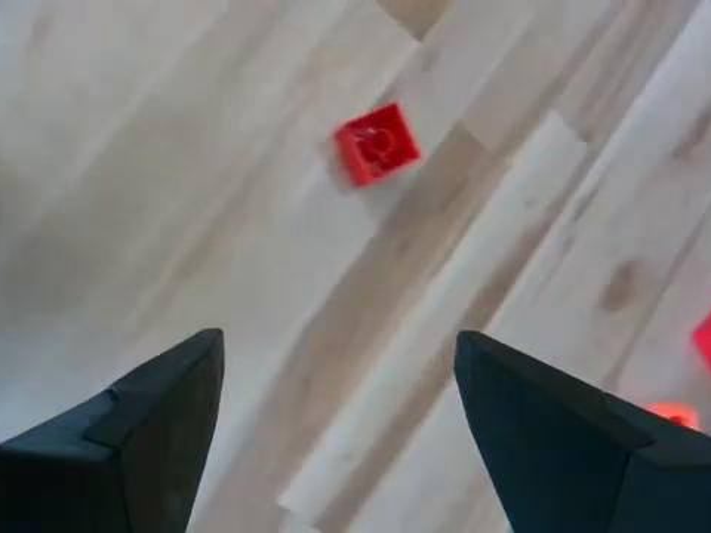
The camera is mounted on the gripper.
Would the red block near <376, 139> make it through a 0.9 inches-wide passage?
No

